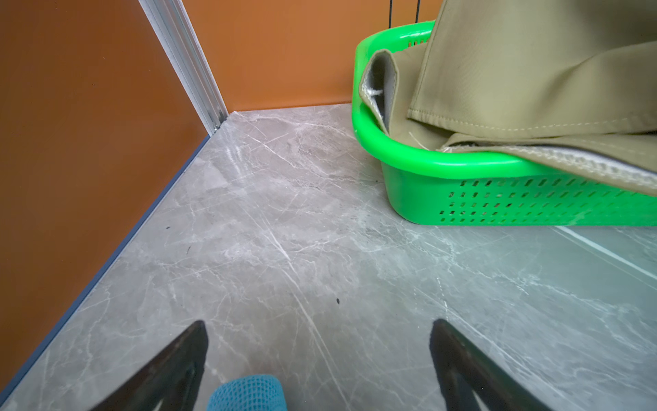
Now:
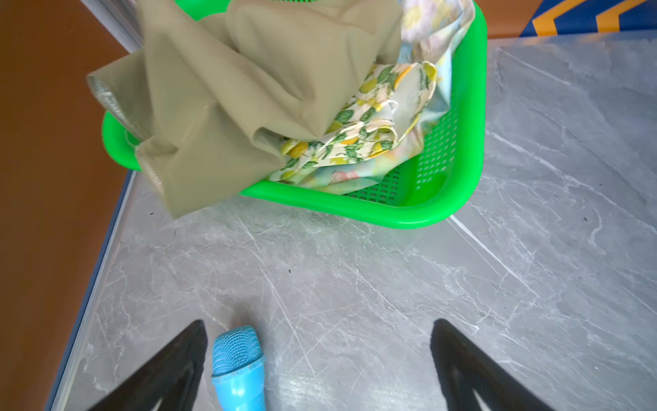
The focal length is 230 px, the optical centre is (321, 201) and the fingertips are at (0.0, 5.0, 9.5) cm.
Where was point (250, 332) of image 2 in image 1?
[274, 385]
